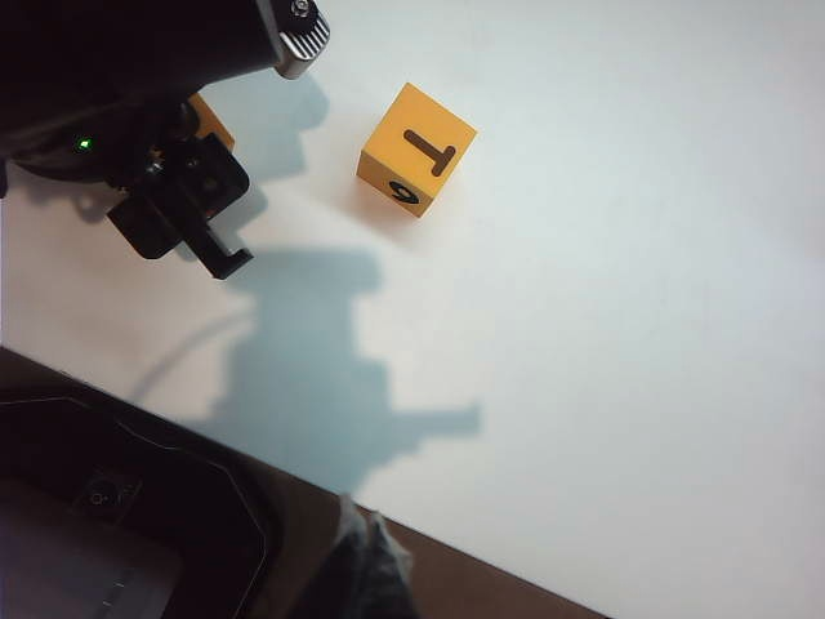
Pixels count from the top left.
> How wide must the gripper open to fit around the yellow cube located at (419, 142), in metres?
About 0.050m.
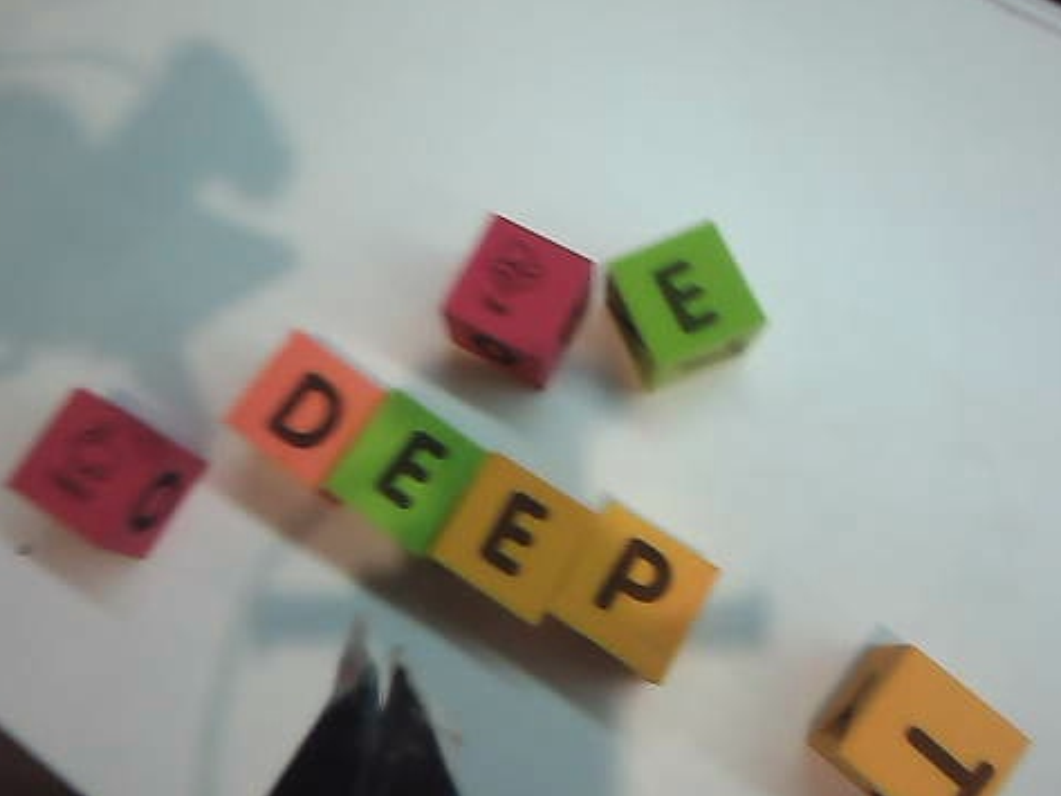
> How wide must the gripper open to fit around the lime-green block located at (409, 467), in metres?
About 0.048m.
